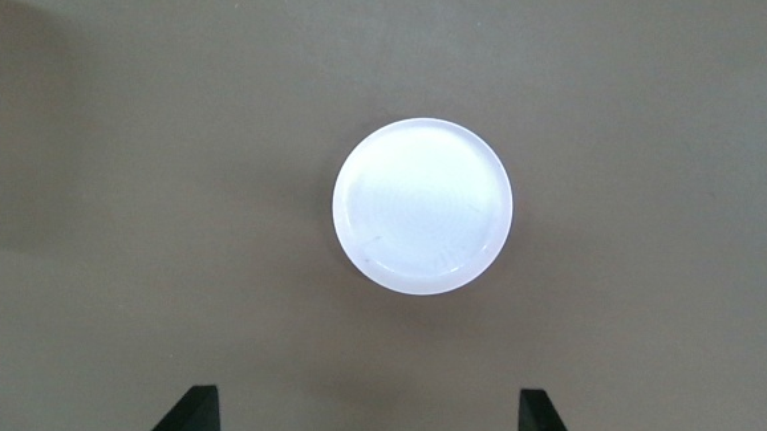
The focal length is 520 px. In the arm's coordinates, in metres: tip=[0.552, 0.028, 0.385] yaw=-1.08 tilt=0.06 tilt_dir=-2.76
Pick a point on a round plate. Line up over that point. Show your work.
Round plate: at (423, 206)
Going straight down, the gripper lands at: (396, 207)
Error right in the image: about 0.029 m
Error up in the image: about 0.001 m
Image right, in the arm's axes = (cos(yaw), sin(yaw)) = (cos(-1.08), sin(-1.08)) = (0.471, -0.882)
Image up, in the arm's axes = (-sin(yaw), cos(yaw)) = (0.882, 0.471)
Move = error right * image right + error up * image up = 0.029 * (0.471, -0.882) + 0.001 * (0.882, 0.471) = (0.015, -0.025) m
New position = tip + move = (0.552, 0.028) + (0.015, -0.025) = (0.567, 0.003) m
Length of the move = sqrt(0.015^2 + (-0.025)^2) = 0.029 m
Already lined up (within 0.02 m)? 0.029 >= 0.02, so no
